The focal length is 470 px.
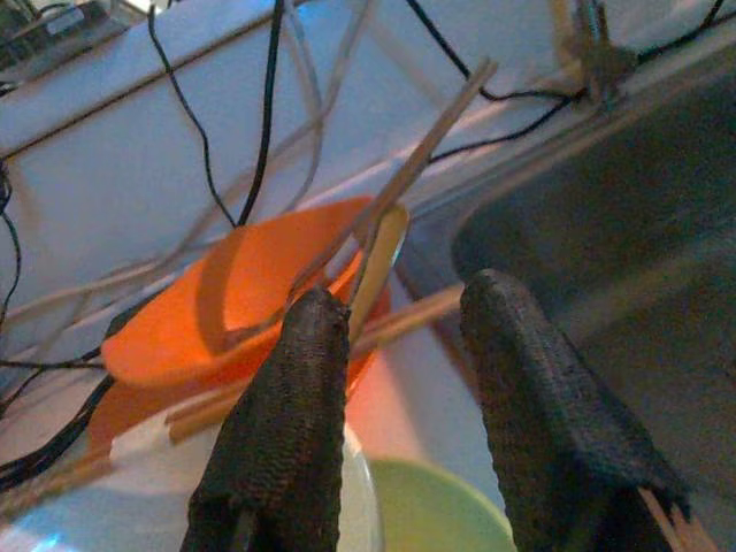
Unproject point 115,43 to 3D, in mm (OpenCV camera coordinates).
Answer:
(-198, -180, 357)

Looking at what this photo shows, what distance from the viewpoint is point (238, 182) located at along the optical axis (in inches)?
16.66

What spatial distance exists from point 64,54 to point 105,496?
0.33 metres

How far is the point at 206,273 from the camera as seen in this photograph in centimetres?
35.6

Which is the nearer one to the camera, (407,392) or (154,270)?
(407,392)

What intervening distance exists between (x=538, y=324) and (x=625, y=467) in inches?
1.00

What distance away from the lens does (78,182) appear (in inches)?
15.98

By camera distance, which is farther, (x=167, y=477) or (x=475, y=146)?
(x=475, y=146)

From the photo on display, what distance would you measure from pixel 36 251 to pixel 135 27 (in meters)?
0.22

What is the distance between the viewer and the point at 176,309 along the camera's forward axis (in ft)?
1.09

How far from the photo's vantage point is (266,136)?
0.36 meters

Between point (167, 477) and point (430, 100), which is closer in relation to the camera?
point (167, 477)

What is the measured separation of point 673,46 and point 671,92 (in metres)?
0.11

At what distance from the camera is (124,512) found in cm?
15.8

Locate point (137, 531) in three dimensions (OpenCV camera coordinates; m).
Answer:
(-0.080, 0.087, 0.157)

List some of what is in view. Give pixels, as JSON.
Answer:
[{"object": "spoon", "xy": [380, 253]}]

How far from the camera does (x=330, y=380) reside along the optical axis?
0.08m

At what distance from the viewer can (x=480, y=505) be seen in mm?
147
